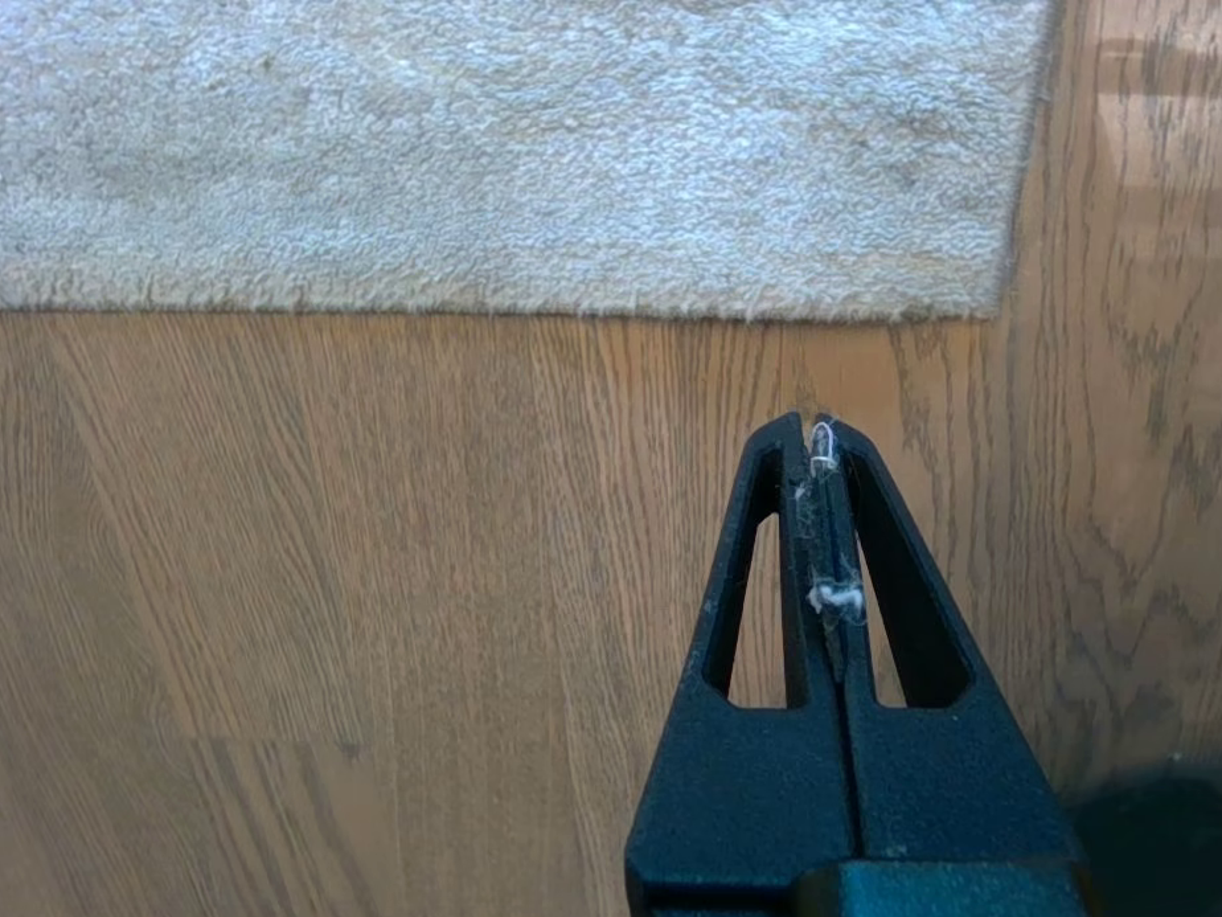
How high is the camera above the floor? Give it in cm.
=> The camera is at 42.8 centimeters.
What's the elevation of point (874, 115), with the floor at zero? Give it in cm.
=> It's 1.8 centimeters up.
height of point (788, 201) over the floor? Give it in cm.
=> Its height is 2.2 centimeters.
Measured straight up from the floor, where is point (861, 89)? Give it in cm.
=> Its height is 1.7 centimeters.
